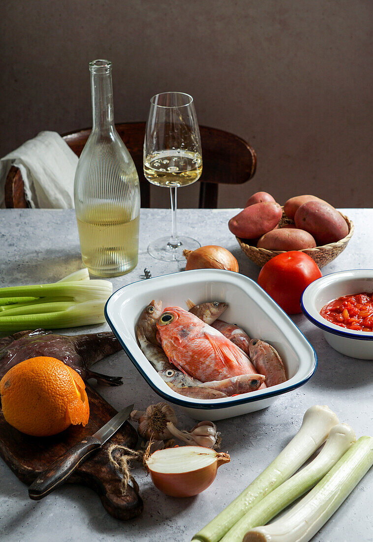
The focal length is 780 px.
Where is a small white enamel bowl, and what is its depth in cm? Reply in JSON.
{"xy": [238, 313], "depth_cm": 97.6}
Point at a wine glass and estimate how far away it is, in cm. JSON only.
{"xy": [172, 160], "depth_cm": 111.7}
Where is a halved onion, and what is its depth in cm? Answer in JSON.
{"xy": [185, 469], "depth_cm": 76.9}
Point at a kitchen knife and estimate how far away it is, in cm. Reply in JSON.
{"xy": [75, 457], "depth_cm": 78.7}
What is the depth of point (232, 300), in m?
0.98
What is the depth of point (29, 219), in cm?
132.1
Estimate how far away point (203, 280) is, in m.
0.99
